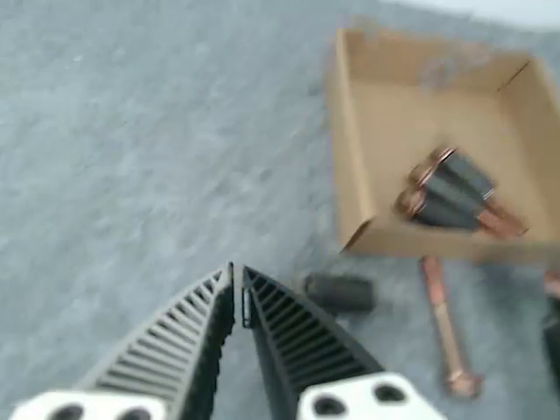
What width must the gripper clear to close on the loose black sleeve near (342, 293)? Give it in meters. 0.016 m
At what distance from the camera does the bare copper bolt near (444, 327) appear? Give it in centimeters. 18.7 cm
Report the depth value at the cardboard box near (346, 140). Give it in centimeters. 19.9 cm
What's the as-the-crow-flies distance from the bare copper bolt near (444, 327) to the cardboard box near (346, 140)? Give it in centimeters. 10.2 cm
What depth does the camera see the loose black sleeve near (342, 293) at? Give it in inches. 6.8 in
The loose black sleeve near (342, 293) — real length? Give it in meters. 0.030 m
